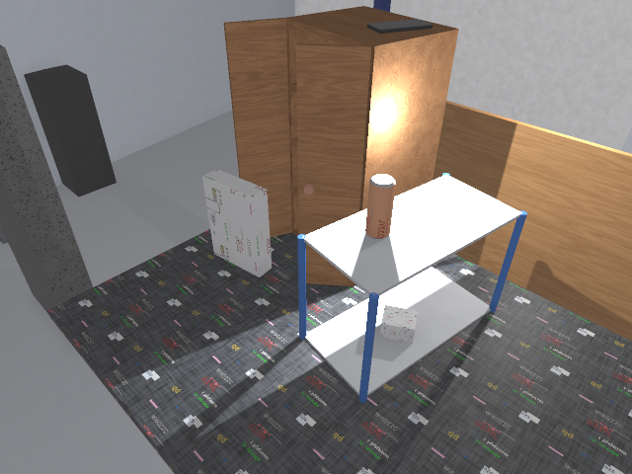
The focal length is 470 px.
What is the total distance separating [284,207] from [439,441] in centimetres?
82.1

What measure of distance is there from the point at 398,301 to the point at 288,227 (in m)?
0.46

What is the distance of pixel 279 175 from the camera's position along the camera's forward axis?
1429mm

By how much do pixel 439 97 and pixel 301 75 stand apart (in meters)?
0.38

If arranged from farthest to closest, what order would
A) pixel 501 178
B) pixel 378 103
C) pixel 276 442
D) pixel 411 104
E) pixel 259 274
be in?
pixel 501 178, pixel 259 274, pixel 411 104, pixel 378 103, pixel 276 442

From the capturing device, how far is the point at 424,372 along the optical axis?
1.12 meters

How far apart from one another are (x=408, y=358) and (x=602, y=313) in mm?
854

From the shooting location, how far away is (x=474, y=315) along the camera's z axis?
126.0cm

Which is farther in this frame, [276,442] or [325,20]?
[325,20]

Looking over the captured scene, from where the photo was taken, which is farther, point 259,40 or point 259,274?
point 259,274

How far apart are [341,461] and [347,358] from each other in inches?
9.92

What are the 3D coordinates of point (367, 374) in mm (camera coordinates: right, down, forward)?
(109, 291, 992)

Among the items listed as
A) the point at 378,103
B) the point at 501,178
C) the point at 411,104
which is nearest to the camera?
the point at 378,103

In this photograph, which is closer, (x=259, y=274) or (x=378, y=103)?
(x=378, y=103)

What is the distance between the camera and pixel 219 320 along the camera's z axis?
4.100 feet

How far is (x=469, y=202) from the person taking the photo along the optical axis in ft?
3.72

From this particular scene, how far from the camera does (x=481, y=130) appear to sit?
5.251ft

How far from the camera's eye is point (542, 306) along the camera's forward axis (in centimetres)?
130.0

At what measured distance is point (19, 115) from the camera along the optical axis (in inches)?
67.31

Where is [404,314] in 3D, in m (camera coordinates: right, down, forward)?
(0.224, 0.196, 1.190)

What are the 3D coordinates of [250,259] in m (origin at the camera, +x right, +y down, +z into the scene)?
(-0.191, 0.065, 1.370)

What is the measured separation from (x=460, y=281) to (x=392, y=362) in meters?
0.39

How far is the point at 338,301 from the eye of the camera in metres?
1.31
